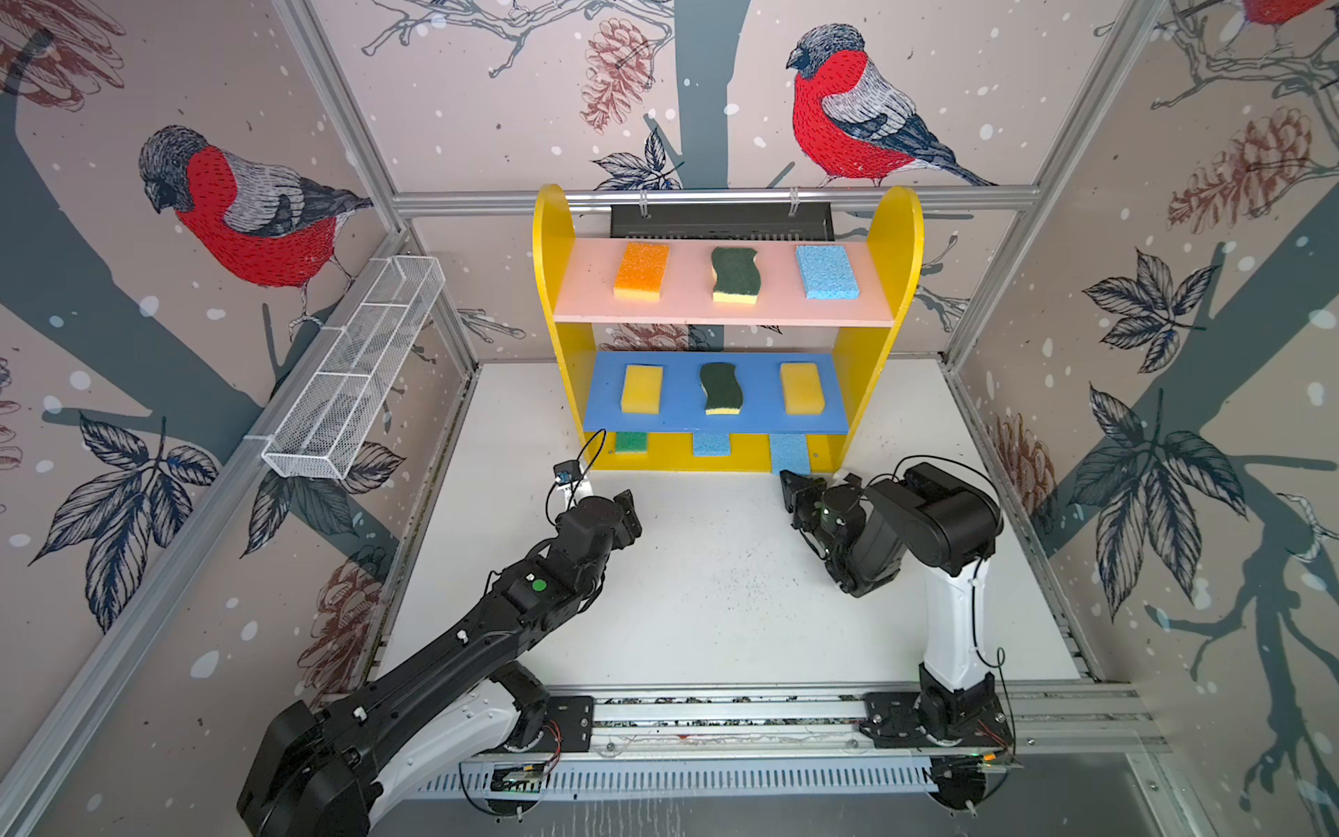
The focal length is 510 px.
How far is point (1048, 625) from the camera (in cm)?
84.2
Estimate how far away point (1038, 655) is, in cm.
81.1
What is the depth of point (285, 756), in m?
0.404
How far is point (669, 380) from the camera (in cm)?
99.8
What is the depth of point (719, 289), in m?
0.737
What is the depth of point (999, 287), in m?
1.089
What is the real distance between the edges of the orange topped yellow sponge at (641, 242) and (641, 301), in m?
0.116
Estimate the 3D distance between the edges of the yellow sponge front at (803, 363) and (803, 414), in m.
0.115
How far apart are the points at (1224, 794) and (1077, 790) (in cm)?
16.1
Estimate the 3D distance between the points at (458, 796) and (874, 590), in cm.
65.9
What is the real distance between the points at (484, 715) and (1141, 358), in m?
1.000
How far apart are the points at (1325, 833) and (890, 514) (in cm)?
55.6
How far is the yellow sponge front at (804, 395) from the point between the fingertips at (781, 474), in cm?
16.9
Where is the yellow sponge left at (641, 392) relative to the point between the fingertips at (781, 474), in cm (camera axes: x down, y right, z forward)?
-16.2, -27.3, -5.0
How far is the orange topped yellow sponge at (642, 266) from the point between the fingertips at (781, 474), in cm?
49.2
